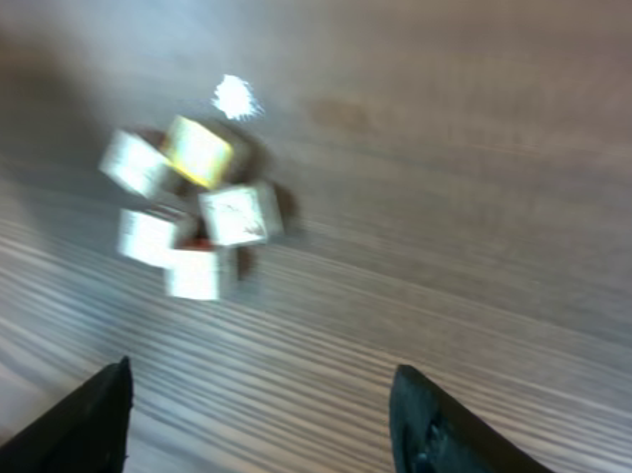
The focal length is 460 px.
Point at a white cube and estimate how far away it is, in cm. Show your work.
Pixel: (241, 212)
Endpoints: (206, 221), (278, 209)
Size in the image = sqrt((278 - 206)^2 + (221 - 209)^2) = 73 px
Physical size: about 4.4 cm
Distance from the camera = focal length * physical size / size in the image = 460 * 4.4 / 73 = 27.7 cm
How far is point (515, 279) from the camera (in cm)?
24.8
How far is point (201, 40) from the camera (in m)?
0.29
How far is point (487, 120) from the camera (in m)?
0.24
